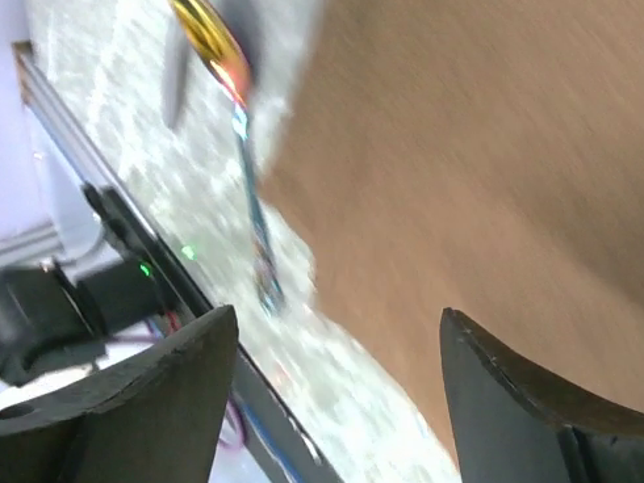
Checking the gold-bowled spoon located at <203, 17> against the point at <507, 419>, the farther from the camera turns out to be the gold-bowled spoon located at <203, 17>.
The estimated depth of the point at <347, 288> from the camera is 0.276m.
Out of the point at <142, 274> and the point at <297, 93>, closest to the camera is the point at <297, 93>.
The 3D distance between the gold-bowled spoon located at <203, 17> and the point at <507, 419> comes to 0.229m.
